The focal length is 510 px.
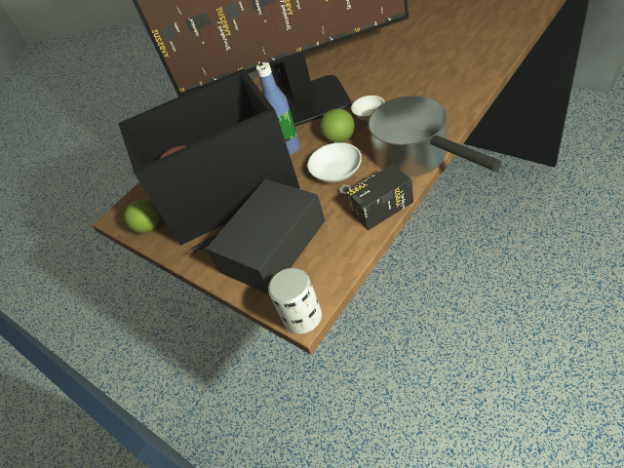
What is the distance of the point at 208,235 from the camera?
1140 mm

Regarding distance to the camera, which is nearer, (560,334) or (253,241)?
(253,241)

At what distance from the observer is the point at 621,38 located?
2.244 meters

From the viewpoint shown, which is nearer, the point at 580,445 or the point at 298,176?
the point at 298,176

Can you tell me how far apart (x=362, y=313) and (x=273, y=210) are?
1026mm

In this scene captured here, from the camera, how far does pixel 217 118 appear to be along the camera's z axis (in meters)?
1.185

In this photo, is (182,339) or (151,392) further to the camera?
(182,339)

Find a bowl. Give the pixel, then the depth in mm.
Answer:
(366,106), 1309 mm

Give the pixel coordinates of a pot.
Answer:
(412, 128)

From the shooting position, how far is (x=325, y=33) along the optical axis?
1.257 m

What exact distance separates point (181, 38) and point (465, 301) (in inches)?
52.39

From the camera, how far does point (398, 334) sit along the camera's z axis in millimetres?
1864

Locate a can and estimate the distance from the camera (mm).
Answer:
(295,300), 845 mm

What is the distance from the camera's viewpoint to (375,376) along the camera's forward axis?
1.778 meters

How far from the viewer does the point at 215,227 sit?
1.147m

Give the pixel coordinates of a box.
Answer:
[266, 234]

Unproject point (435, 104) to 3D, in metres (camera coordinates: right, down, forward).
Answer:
(0.274, -0.287, 1.132)

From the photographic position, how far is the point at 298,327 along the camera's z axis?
902 mm

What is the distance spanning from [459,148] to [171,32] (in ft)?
2.281

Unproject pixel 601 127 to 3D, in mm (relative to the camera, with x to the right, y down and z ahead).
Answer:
(1318, -487, 2321)

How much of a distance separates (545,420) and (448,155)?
0.958 metres
